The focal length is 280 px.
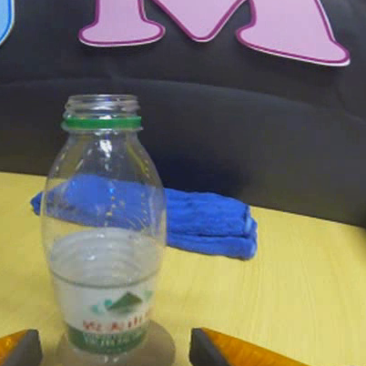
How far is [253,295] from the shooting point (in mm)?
254

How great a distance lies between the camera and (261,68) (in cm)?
34.0

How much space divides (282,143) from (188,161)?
0.545 feet

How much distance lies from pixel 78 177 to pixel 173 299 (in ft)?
0.569

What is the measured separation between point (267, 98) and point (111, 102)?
0.312 m

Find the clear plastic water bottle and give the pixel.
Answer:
(104, 234)

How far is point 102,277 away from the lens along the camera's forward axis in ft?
0.388

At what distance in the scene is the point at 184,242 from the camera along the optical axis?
0.335 metres

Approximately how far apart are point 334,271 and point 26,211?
0.465 m

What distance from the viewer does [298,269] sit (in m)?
0.316

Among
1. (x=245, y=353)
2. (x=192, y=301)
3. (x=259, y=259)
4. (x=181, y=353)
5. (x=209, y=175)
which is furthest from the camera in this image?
(x=209, y=175)

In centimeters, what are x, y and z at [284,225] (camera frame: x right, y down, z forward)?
(17.5, 6.9, 43.8)

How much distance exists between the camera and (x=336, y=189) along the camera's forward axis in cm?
44.1

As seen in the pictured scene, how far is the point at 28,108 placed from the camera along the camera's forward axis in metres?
0.426

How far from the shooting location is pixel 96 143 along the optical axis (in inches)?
4.76

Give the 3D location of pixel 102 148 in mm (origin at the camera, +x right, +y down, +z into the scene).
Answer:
(-35, -19, 122)

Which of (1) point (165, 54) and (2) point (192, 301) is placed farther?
(1) point (165, 54)
